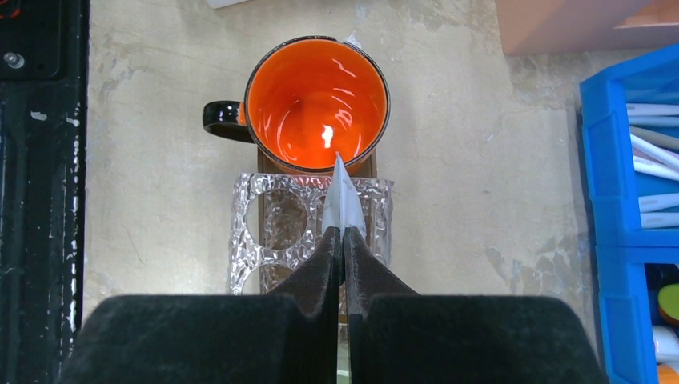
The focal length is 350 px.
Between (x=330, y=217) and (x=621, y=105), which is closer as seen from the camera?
(x=330, y=217)

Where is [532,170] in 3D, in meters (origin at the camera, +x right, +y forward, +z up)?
(0.182, 0.338, 0.027)

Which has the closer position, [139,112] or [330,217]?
[330,217]

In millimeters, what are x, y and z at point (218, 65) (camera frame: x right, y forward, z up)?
(-121, 327, 125)

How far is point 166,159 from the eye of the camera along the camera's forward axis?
31.5 centimetres

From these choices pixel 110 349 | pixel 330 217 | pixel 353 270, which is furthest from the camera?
pixel 330 217

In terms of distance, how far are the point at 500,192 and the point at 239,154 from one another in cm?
24.9

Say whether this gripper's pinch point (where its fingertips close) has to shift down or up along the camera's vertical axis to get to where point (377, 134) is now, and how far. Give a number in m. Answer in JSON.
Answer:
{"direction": "up", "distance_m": 0.054}

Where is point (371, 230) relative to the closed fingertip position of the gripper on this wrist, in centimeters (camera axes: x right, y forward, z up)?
(1.8, 6.4, -0.5)

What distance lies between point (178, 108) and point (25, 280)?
196 mm

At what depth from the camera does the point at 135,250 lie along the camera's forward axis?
1.001 feet

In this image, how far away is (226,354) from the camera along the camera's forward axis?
3.0 cm

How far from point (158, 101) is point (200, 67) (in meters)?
0.050

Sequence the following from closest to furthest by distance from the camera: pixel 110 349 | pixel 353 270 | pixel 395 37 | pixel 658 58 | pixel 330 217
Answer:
pixel 110 349
pixel 353 270
pixel 330 217
pixel 658 58
pixel 395 37

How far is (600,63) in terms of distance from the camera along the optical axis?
35.4 cm

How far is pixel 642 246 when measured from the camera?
26.9 cm

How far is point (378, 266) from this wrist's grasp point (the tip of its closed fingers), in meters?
0.053

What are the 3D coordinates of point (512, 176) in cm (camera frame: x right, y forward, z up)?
(16.1, 33.6, 2.1)

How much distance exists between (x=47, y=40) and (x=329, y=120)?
10.51 inches

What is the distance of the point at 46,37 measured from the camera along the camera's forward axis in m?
0.310

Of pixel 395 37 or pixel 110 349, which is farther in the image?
pixel 395 37

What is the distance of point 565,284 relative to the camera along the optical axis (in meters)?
0.328

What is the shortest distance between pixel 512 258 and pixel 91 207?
1.270 feet

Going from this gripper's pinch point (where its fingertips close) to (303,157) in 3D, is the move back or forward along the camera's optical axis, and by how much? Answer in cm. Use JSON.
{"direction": "forward", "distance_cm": 13.8}

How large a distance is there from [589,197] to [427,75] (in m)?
0.187

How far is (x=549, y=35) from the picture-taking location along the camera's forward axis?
1.028 ft

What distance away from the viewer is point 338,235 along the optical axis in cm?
12.9
